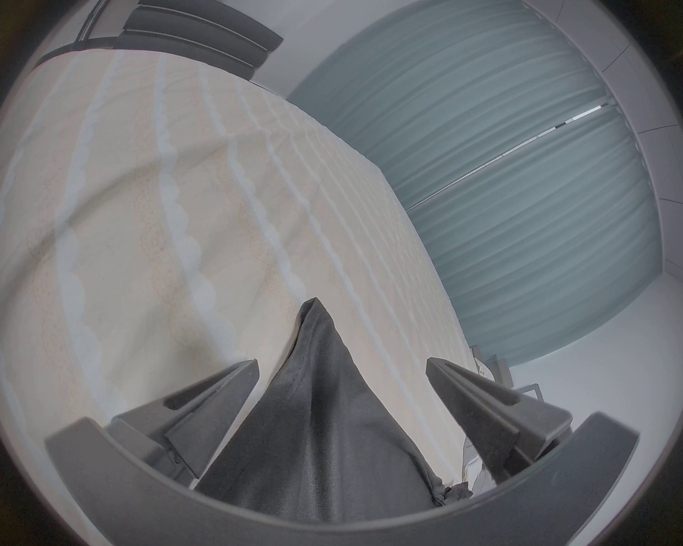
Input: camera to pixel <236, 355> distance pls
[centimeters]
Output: 10.3 centimeters.
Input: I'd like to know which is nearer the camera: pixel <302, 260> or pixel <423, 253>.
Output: Pixel <302, 260>.
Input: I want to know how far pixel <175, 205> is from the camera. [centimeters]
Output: 10.2 centimeters.
